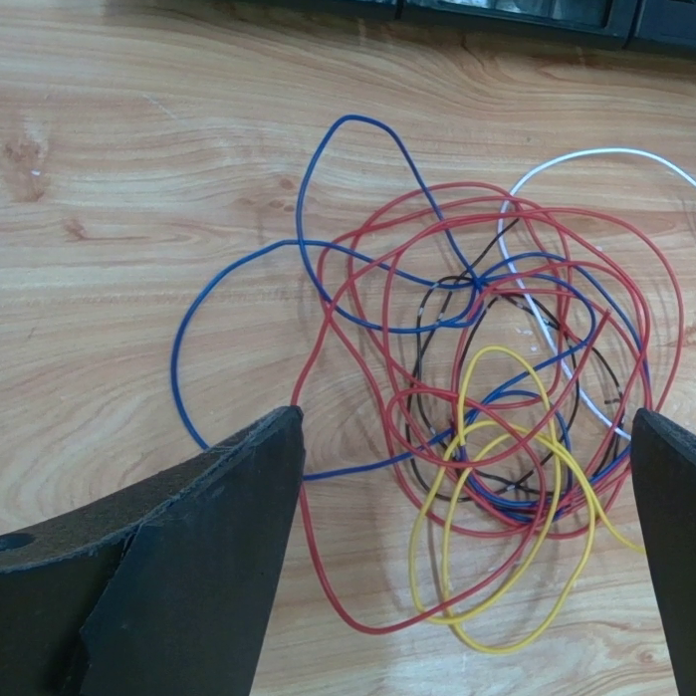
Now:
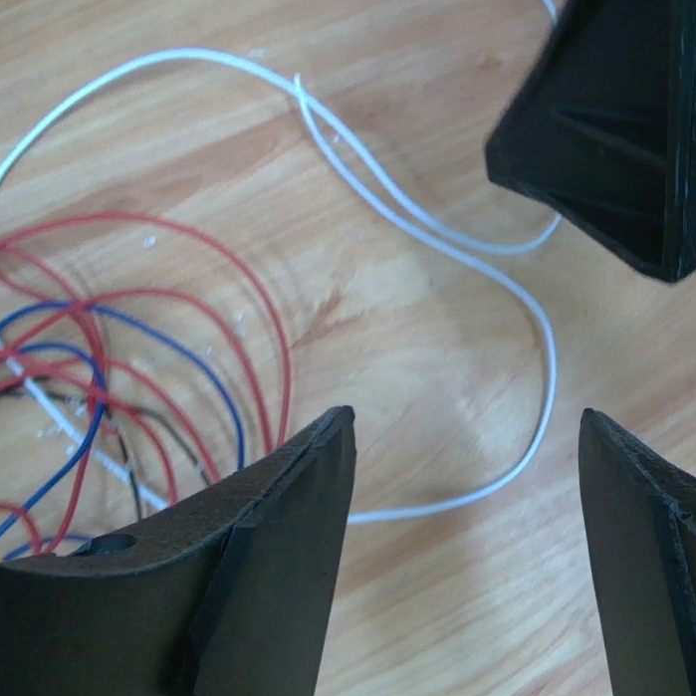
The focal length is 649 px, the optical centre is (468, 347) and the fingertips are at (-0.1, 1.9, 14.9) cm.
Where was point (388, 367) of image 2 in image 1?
out of view
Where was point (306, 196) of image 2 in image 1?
[686, 262]
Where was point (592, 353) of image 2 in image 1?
out of view
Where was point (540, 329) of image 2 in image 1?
out of view
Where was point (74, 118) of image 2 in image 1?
[571, 163]
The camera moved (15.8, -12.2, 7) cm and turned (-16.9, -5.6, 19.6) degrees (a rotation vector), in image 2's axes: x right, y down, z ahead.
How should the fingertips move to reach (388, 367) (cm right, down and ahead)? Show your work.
Same point in image 1: out of view, so can't triangulate
Depth by eye: about 21.1 cm
Right of the camera = (x - centre x) * depth / focal length = (388 - 468) * 21.1 / 649 = -2.6 cm
Down from the camera = (y - centre y) * depth / focal length = (367 - 347) * 21.1 / 649 = 0.7 cm
Offset = (right, down, depth) - fingertips = (-2.6, 0.7, 21.1) - (-0.1, 1.9, 14.9) = (-2.5, -1.2, 6.2) cm
Between the fingers? no
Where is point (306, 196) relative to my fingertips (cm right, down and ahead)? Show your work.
Same point in image 1: (686, 262)
Lens distortion: small
Corrected for the turn = (686, 262) rotated by (16.9, 5.6, -19.6) degrees = (703, -45)
Disparity in x = 703 - 306 = 397 px
Pixels from centre = 703 - 468 = 235 px
Depth = (focal length * move right - pixels from centre * move ahead) / disparity = (649 * 15.8 - 235 * 7) / 397 = (10254.2 - 1645) / 397 = 8609.2 / 397 = 21.7 cm
Right of the camera = (x - centre x) * depth / focal length = (306 - 468) * 21.7 / 649 = -5.4 cm
Down from the camera = (y - centre y) * depth / focal length = (196 - 347) * 21.7 / 649 = -5.0 cm
Offset = (right, down, depth) - fingertips = (-5.4, -5.0, 21.7) - (-0.1, 1.9, 14.9) = (-5.3, -6.9, 6.8) cm
Between the fingers? no
